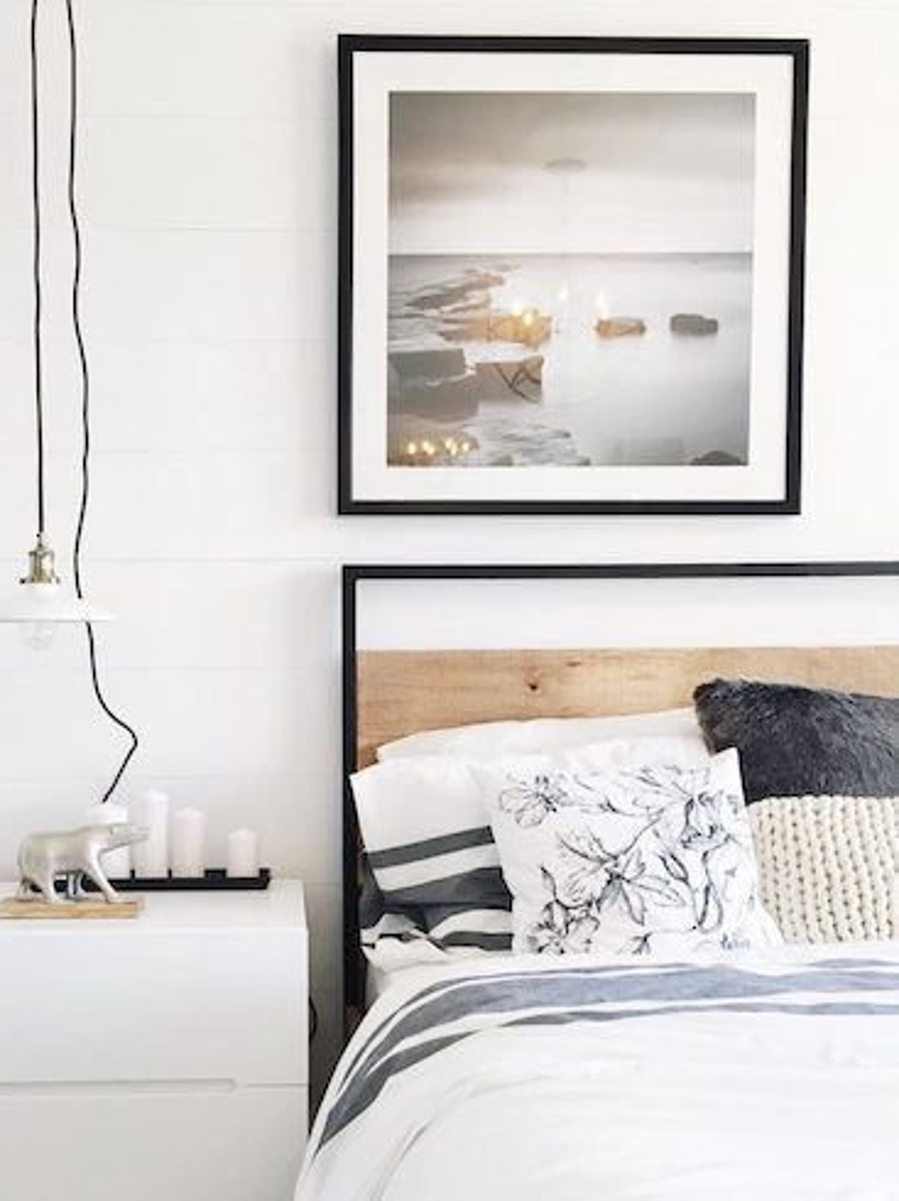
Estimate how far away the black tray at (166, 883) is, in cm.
255.5
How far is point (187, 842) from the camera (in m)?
2.60
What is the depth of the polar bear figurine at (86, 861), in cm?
240.8
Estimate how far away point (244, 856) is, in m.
2.60
